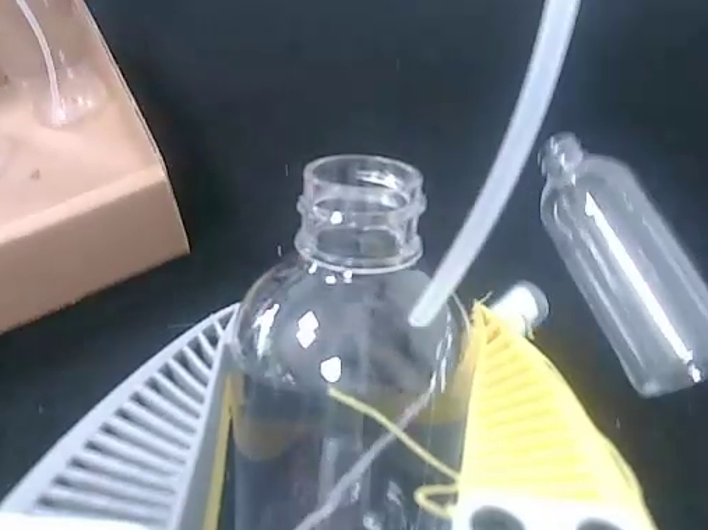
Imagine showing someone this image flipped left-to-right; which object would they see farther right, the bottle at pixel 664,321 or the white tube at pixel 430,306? the white tube
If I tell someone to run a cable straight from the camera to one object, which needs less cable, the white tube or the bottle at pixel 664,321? the white tube
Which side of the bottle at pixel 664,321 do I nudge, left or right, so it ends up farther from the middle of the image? left
